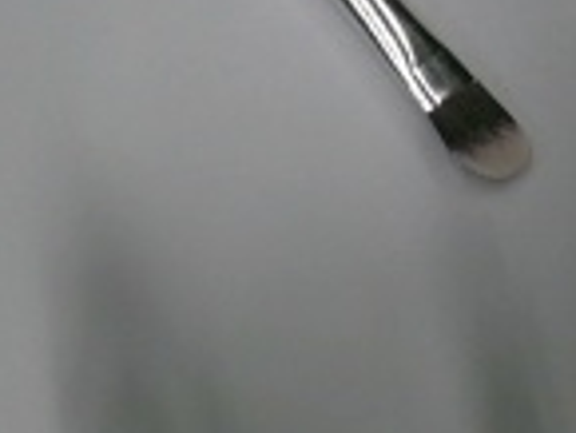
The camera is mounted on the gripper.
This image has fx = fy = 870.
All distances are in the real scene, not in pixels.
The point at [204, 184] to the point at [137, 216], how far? 1.1 centimetres
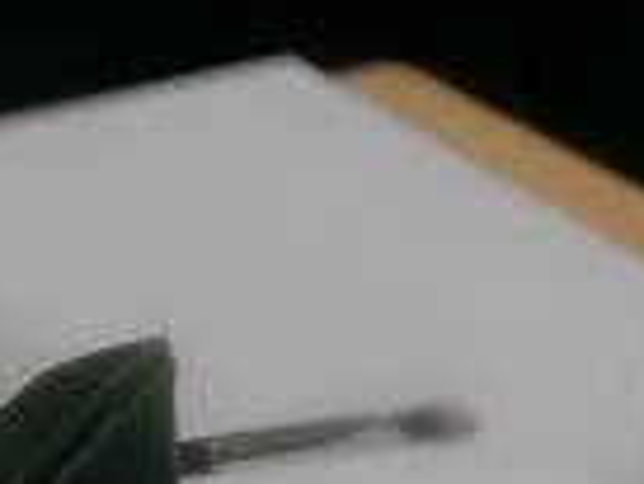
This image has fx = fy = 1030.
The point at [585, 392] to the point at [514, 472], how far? 6.3 centimetres
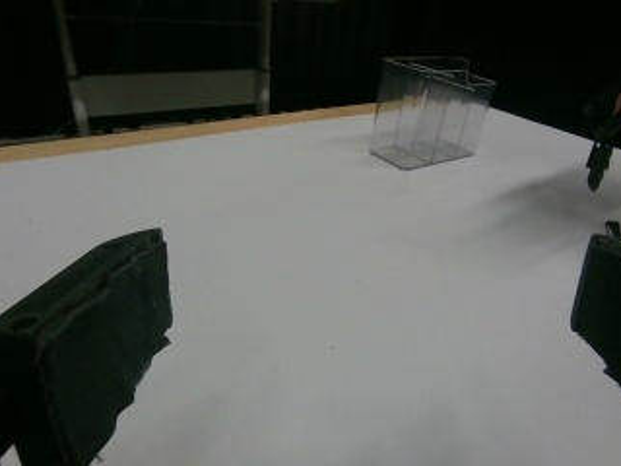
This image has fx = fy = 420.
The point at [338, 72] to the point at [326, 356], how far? 247.1 centimetres
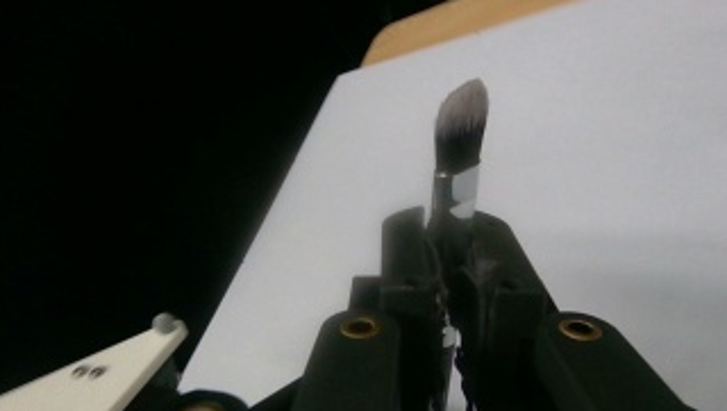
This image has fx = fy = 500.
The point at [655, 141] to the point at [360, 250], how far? 22.0 centimetres
